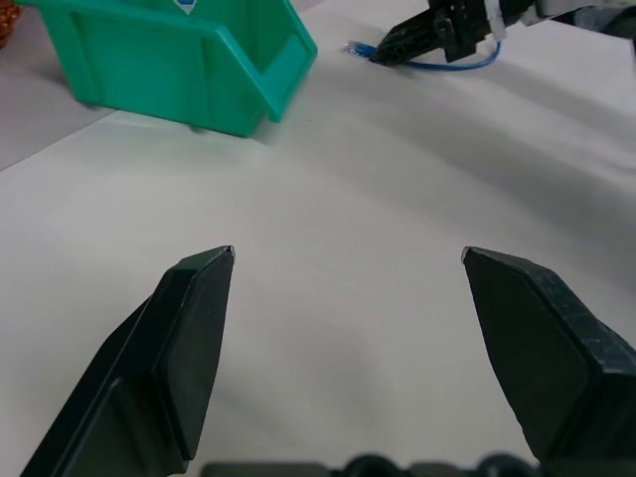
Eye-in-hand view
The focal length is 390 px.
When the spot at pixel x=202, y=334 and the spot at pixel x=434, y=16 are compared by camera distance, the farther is the spot at pixel x=434, y=16.
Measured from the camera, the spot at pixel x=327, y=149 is 27.8cm away.
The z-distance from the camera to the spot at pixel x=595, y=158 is 31.2cm.
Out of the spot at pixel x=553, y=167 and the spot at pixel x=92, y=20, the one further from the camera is the spot at pixel x=553, y=167.
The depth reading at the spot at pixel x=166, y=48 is 23.0cm.
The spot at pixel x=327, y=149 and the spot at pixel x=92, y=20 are 16.2cm apart.
